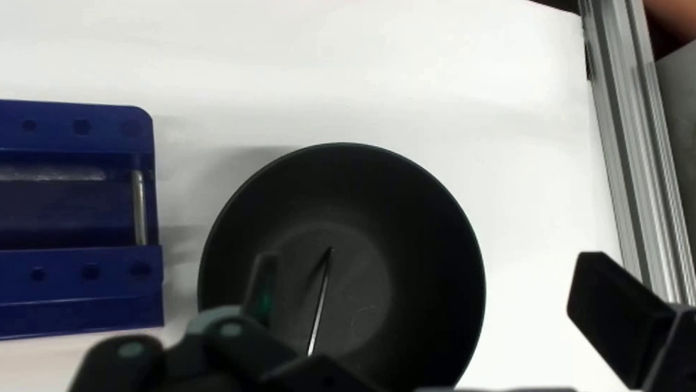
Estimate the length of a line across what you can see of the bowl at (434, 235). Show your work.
True span ≈ 17.6 cm
Opposite edges: (227, 202), (484, 311)
Span in the image = √((484 − 227)² + (311 − 202)²) = 279 px
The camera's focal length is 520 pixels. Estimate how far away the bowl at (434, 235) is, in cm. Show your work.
Depth = focal length × true span ÷ span in the image = 520 × 17.6 ÷ 279 = 32.8 cm
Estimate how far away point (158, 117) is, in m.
0.34
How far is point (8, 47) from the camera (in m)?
0.32
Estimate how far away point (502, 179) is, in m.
0.42
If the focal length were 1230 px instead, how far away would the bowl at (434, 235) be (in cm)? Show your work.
Depth = focal length × true span ÷ span in the image = 1230 × 17.6 ÷ 279 = 77.6 cm
